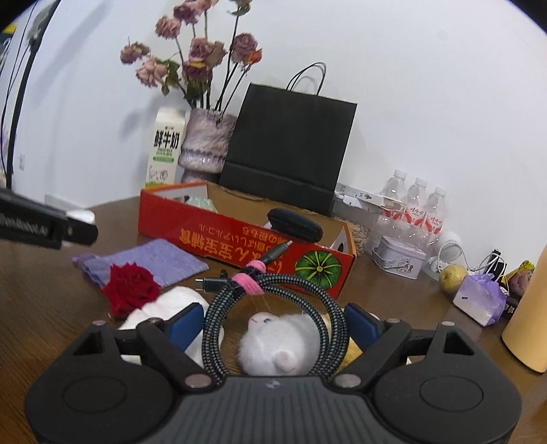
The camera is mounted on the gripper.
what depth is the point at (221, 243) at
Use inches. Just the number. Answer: 13.4
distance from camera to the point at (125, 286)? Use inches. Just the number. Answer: 7.5
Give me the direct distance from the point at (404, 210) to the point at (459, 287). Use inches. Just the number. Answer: 9.1
